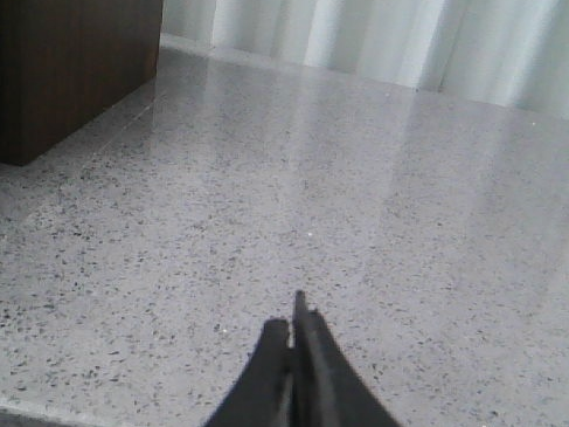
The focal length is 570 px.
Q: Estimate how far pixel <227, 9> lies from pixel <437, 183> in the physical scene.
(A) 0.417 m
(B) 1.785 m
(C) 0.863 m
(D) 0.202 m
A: (A) 0.417 m
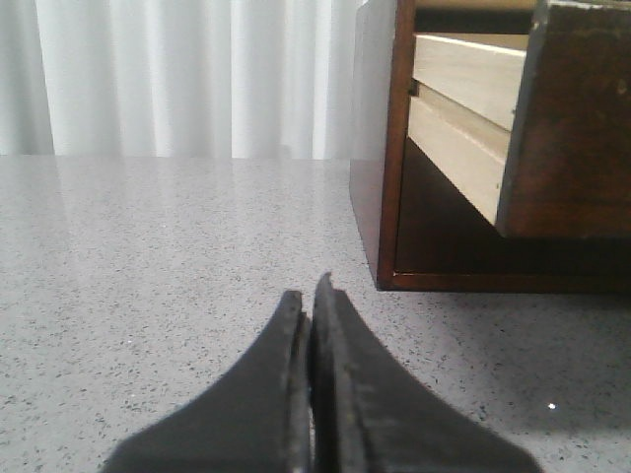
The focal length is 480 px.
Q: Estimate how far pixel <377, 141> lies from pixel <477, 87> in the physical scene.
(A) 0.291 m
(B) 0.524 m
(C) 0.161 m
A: (C) 0.161 m
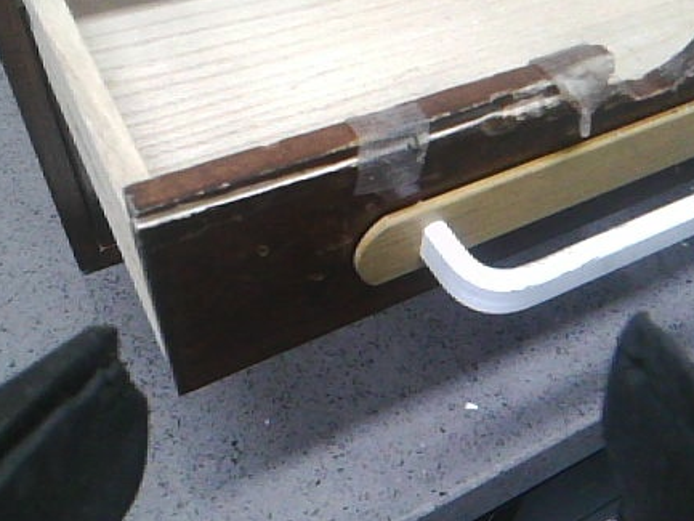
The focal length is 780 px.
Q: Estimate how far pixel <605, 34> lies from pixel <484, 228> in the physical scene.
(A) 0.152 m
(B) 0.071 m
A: (A) 0.152 m
